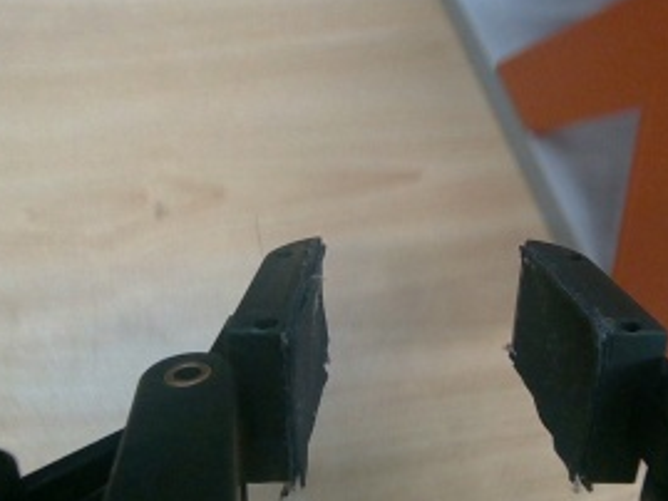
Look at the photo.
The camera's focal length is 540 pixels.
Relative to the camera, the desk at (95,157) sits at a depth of 0.20m.
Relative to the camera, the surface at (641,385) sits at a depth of 0.07m.
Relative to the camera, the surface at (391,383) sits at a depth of 0.16m.
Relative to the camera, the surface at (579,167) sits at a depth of 0.20m.
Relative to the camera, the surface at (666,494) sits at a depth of 0.07m.
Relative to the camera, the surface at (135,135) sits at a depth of 0.20m.
